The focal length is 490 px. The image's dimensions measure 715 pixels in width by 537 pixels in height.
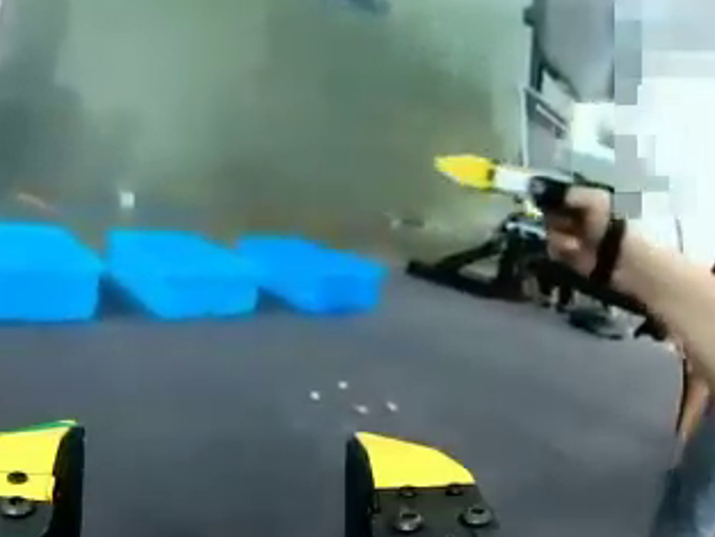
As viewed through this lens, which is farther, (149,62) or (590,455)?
(149,62)

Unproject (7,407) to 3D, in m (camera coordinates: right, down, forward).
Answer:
(-0.183, 0.082, 0.206)

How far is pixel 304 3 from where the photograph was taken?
2.538 feet

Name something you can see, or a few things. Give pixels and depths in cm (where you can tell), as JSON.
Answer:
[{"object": "dark grey tabletop", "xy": [161, 387], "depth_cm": 29.1}, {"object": "frosted glass wall", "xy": [161, 1]}]

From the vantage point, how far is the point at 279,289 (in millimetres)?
570

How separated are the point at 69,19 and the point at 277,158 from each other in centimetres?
42.0

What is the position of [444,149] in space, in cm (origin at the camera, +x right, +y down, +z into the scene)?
(22.5, -28.7, 117.6)

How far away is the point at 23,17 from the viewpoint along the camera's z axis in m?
0.452

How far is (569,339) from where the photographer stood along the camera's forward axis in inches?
25.28

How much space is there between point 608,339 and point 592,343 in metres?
0.068

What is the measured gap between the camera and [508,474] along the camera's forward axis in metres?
0.277

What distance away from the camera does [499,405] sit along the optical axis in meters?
0.382

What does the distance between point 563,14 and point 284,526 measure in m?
0.925

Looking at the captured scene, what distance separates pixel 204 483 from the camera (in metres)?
0.209

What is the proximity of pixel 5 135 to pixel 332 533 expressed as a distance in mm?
599

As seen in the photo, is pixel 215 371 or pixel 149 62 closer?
pixel 215 371

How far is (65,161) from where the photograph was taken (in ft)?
1.824
